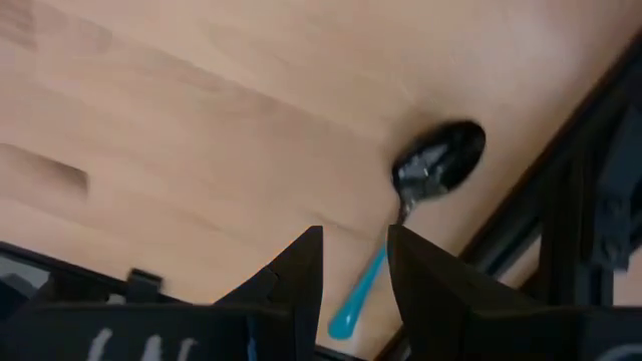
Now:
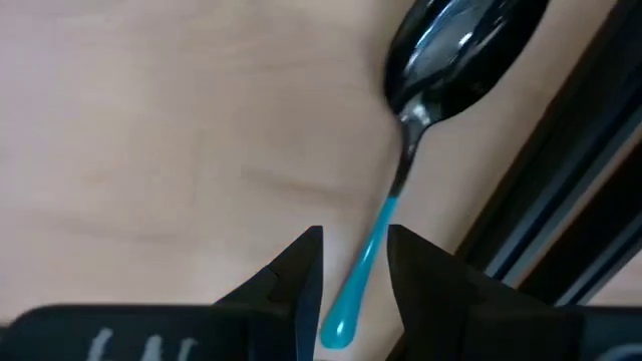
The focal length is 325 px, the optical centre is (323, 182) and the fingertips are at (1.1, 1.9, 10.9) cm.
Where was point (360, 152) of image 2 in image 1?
[373, 210]
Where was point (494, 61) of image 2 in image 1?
[455, 177]
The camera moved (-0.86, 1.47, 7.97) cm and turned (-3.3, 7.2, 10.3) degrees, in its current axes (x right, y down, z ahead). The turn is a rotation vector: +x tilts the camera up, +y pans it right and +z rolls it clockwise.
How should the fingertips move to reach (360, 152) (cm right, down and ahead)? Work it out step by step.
Same point in image 1: (373, 210)
Lens distortion: small
Without the rotation = (373, 210) rotated by (3.3, -7.2, -10.3) degrees = (334, 185)
Shift in y = 185 - 152 = 33 px
Pixels from centre = 185 - 182 = 3 px
Depth = (focal length * move down - pixels from centre * move ahead) / shift = (325 * 1.47 - 3 * 7.97) / 33 = (477.75 - 23.91) / 33 = 453.84 / 33 = 13.8 cm
Right of the camera = (x - centre x) * depth / focal length = (360 - 323) * 13.8 / 325 = 1.6 cm
Down from the camera = (y - centre y) * depth / focal length = (152 - 182) * 13.8 / 325 = -1.3 cm
Offset = (right, down, depth) - fingertips = (1.6, -1.3, 13.8) - (1.1, 1.9, 10.9) = (0.5, -3.2, 2.9) cm
Between the fingers? no
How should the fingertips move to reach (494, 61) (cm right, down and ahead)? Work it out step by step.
Same point in image 1: (455, 177)
Lens distortion: small
Without the rotation = (455, 177) rotated by (3.3, -7.2, -10.3) degrees = (406, 140)
Shift in x = 406 - 494 = -88 px
Pixels from centre = 406 - 323 = 83 px
Depth = (focal length * move right - pixels from centre * move ahead) / shift = (325 * (-0.86) - 83 * 7.97) / (-88) = (-279.5 - 661.51) / (-88) = -941.01 / (-88) = 10.7 cm
Right of the camera = (x - centre x) * depth / focal length = (494 - 323) * 10.7 / 325 = 5.6 cm
Down from the camera = (y - centre y) * depth / focal length = (61 - 182) * 10.7 / 325 = -4.0 cm
Offset = (right, down, depth) - fingertips = (5.6, -4.0, 10.7) - (1.1, 1.9, 10.9) = (4.5, -5.9, -0.2) cm
Between the fingers? no
